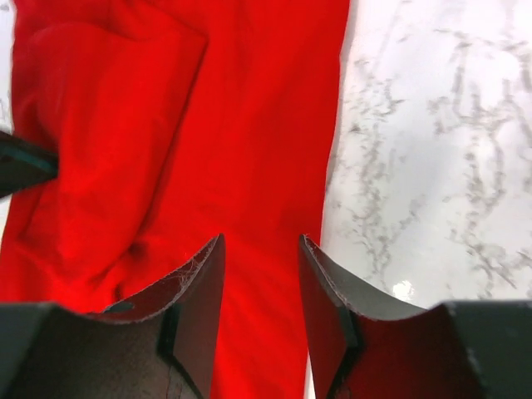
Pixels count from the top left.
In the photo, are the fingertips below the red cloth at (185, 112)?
Yes.
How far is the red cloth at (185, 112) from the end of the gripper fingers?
0.103 m.
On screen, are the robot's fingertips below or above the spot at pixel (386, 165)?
Below.
